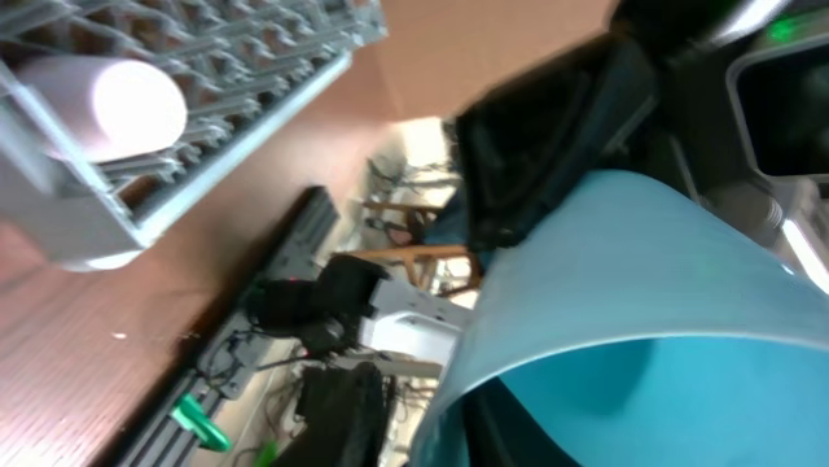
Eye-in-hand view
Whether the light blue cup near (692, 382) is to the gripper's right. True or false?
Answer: true
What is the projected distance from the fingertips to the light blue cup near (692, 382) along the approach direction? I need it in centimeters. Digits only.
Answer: 1.0
